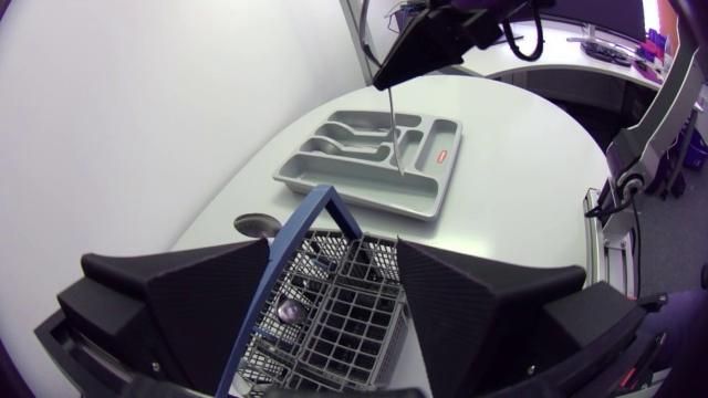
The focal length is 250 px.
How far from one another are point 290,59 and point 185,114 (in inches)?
17.94

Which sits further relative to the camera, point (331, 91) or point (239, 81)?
point (331, 91)

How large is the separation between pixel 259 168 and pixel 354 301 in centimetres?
57.2

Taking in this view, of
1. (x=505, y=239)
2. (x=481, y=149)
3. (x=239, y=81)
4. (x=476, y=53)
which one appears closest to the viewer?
(x=505, y=239)

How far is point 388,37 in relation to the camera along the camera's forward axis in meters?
1.312

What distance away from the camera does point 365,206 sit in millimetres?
460

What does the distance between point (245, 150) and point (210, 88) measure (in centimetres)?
23.2

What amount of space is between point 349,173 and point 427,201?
18.0 centimetres

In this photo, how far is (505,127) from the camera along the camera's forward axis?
0.508 metres

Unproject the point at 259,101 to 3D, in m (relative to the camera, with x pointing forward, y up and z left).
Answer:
(0.778, 0.266, 0.282)

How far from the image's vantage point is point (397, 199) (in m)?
0.457

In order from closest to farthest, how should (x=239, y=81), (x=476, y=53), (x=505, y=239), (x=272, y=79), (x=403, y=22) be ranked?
(x=505, y=239) < (x=239, y=81) < (x=272, y=79) < (x=476, y=53) < (x=403, y=22)

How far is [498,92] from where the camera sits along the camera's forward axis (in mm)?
629

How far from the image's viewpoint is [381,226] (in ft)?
1.408

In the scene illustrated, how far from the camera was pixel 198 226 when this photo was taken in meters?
0.599

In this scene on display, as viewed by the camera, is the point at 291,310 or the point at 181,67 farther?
the point at 181,67

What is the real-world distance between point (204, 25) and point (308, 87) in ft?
1.619

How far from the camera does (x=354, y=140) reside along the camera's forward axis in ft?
2.092

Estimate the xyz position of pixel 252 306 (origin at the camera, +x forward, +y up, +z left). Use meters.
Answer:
(0.140, -0.082, 0.059)

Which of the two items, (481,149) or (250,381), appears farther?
(481,149)

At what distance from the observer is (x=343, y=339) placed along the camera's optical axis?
203mm

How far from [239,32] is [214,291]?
83.2 cm

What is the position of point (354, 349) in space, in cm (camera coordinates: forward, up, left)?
(18.5, -15.0, -1.0)
